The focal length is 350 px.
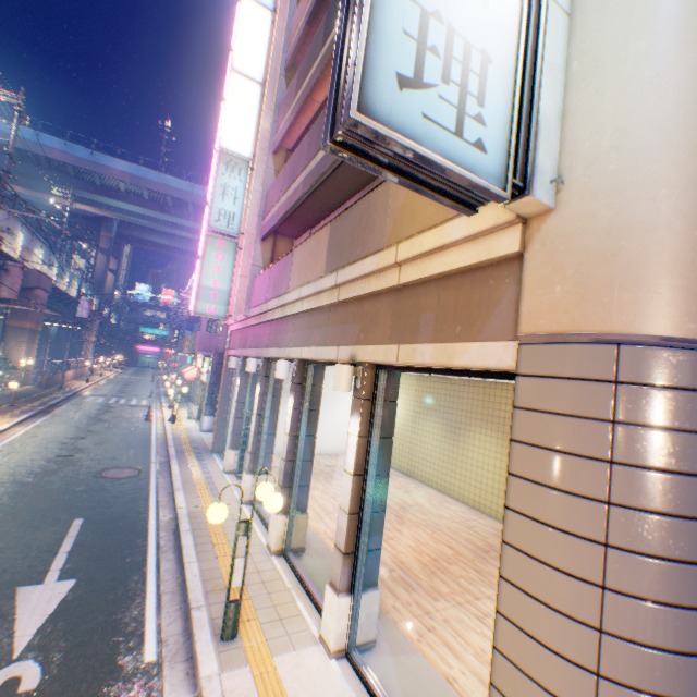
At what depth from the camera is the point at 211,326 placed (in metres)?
28.5

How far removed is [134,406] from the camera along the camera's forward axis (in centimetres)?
2580

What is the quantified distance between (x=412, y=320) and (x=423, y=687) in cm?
490

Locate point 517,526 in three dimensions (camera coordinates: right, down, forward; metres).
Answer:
(1.36, 1.43, 2.80)

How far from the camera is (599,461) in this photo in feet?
8.04

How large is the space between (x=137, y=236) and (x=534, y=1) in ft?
244

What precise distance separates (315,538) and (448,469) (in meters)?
6.62

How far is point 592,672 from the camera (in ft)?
7.62

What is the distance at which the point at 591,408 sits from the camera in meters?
2.51

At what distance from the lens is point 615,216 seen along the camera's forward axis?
2.59 meters

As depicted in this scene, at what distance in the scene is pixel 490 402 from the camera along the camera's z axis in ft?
39.4

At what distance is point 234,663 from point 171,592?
87.5 inches

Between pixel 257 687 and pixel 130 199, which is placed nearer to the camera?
pixel 257 687

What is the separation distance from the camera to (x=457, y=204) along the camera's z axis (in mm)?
2713

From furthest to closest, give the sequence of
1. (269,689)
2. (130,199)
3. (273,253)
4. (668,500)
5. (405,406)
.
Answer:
(130,199)
(405,406)
(273,253)
(269,689)
(668,500)

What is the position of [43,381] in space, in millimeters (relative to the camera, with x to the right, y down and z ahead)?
(-23927, 2602, 27297)

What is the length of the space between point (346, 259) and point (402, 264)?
153 cm

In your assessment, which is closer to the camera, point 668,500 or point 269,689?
point 668,500

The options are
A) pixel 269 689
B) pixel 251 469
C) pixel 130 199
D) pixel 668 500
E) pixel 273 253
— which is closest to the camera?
pixel 668 500

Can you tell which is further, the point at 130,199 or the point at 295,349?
the point at 130,199

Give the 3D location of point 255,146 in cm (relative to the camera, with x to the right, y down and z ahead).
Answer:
(-427, -926, 1597)

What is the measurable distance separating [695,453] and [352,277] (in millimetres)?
4404

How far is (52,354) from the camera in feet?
234
